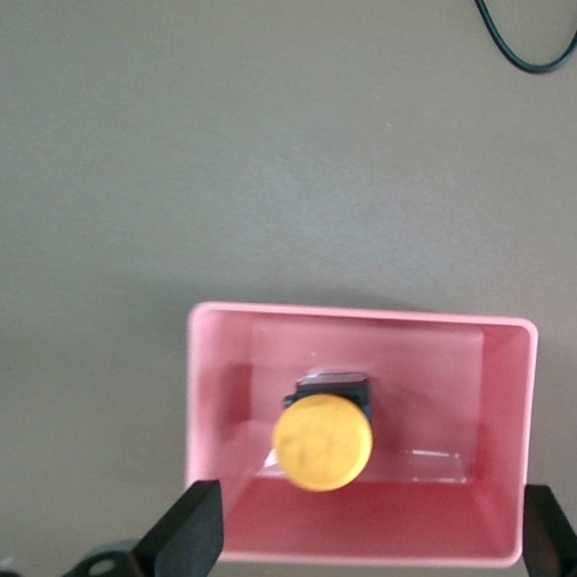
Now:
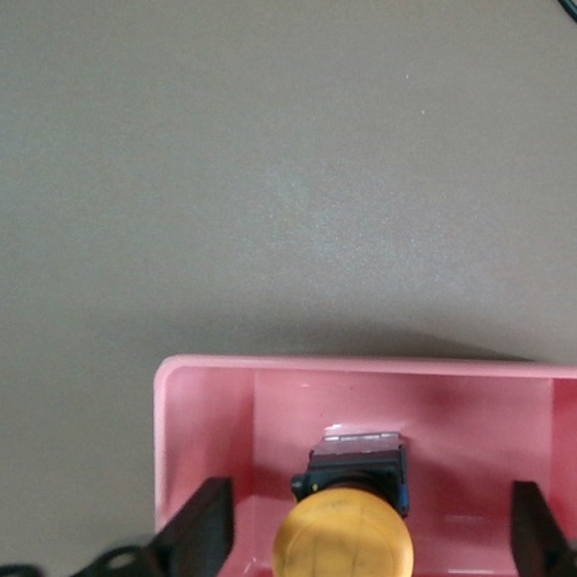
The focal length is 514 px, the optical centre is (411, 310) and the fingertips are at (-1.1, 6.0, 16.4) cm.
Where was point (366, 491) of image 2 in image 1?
[340, 399]
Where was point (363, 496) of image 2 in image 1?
[337, 398]
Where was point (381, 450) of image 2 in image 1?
[351, 381]
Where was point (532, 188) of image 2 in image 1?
[471, 187]
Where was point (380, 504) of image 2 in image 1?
[349, 404]
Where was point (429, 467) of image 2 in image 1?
[388, 401]
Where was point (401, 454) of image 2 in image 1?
[366, 385]
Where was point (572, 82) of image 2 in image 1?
[504, 106]
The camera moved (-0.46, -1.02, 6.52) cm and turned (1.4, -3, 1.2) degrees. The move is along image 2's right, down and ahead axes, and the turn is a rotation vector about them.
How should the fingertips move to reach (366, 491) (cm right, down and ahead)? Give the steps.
Match in image 1: (340, 399)
Lens distortion: small
With the camera's turn undone = (340, 399) rotated by (-1.4, 3, -1.2) degrees = (369, 413)
Parallax in y = 413 − 491 = -78 px
Pixels from centre = 413 − 310 = 103 px
Depth = (focal length × move down − pixels from centre × move ahead) ÷ parallax = (514 × (-1.02) − 103 × 6.52) ÷ (-78) = (-524.28 − 671.56) ÷ (-78) = -1195.84 ÷ (-78) = 15.3 cm
Right of the camera = (x − centre x) × depth ÷ focal length = (366 − 411) × 15.3 ÷ 514 = -1.3 cm
Down from the camera = (y − centre y) × depth ÷ focal length = (491 − 310) × 15.3 ÷ 514 = 5.4 cm
Offset = (right, down, depth) − fingertips = (-1.3, 5.4, 15.3) − (-1.1, 6.0, 16.4) = (-0.2, -0.6, -1.1) cm
Would the fingertips close on that exact spot? yes
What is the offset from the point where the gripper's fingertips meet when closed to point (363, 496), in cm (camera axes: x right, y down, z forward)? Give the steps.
Match in image 1: (337, 398)
Lens distortion: small
With the camera's turn undone = (337, 398) rotated by (-1.4, 3, -1.2) degrees = (366, 412)
Parallax in y = 412 − 496 = -84 px
Pixels from centre = 412 − 310 = 102 px
Depth = (focal length × move down − pixels from centre × move ahead) ÷ parallax = (514 × (-1.02) − 102 × 6.52) ÷ (-84) = (-524.28 − 665.04) ÷ (-84) = -1189.32 ÷ (-84) = 14.2 cm
Right of the camera = (x − centre x) × depth ÷ focal length = (363 − 411) × 14.2 ÷ 514 = -1.3 cm
Down from the camera = (y − centre y) × depth ÷ focal length = (496 − 310) × 14.2 ÷ 514 = 5.1 cm
Offset = (right, down, depth) − fingertips = (-1.3, 5.1, 14.2) − (-1.1, 6.0, 16.4) = (-0.2, -0.9, -2.2) cm
Would the fingertips close on that exact spot? maybe
